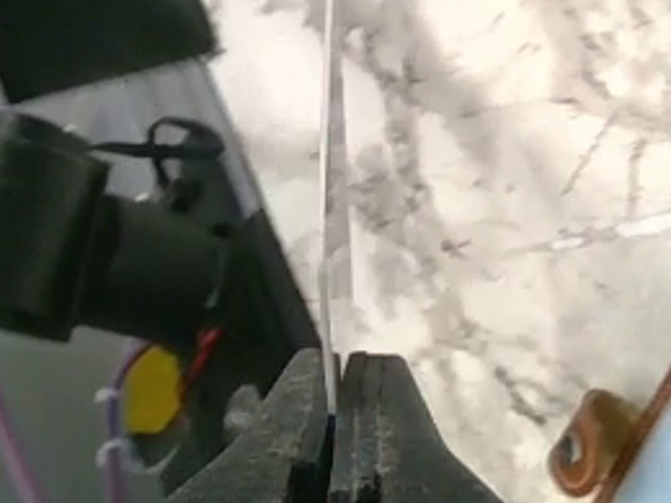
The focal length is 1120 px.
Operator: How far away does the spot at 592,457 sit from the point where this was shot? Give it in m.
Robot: 0.286m
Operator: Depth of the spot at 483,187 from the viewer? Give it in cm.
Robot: 39.9cm
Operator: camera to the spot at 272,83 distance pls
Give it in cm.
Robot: 55.7cm
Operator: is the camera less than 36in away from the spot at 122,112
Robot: Yes
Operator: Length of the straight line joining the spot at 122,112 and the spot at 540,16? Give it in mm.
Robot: 350mm
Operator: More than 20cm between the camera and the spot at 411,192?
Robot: Yes
